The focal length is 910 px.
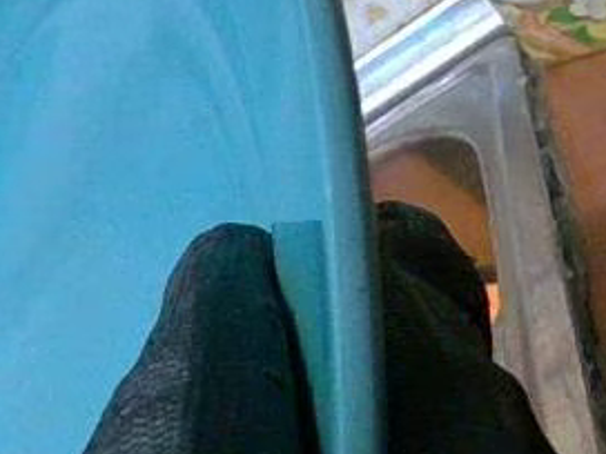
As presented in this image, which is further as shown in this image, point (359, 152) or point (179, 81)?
point (179, 81)

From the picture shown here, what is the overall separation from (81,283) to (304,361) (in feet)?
0.303

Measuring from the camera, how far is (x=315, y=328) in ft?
0.227

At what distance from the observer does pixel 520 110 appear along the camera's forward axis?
46.1 centimetres

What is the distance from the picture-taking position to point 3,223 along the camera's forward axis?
0.186 meters

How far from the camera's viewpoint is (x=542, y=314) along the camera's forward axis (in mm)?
338

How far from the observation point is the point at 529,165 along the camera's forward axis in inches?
16.57

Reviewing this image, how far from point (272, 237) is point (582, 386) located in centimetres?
23.7

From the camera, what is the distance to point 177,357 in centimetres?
7.0

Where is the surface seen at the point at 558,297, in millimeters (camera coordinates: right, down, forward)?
(92, 25, 341)

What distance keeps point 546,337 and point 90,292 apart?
0.215m

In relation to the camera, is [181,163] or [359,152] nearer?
[359,152]

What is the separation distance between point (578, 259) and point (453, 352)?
296 millimetres

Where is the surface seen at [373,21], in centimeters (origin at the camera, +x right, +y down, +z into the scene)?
(4.7, -14.0, 60.5)

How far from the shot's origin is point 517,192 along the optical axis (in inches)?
16.16

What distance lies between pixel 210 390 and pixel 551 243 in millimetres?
320

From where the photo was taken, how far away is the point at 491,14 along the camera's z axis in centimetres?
55.3

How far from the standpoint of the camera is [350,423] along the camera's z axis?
0.062 m

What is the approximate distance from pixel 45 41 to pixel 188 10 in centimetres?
5.4

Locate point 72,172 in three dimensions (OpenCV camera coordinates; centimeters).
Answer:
(-4.2, -1.0, 15.7)
